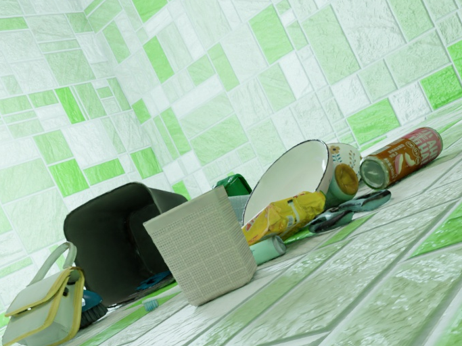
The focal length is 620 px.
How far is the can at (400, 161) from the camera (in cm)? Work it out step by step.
Endpoints: (361, 179), (440, 135)
Real size ≈ 14.2 cm
Size in pixels = √((440 − 361)² + (179 − 135)²) = 90 px
Depth = focal length × real size / size in pixels = 620 × 14.2 / 90 = 97.8 cm
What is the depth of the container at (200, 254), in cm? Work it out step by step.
Endpoints: (182, 203), (225, 293)
Real size ≈ 11.5 cm
Size in pixels = √((225 − 182)² + (293 − 203)²) = 100 px
Depth = focal length × real size / size in pixels = 620 × 11.5 / 100 = 71.3 cm
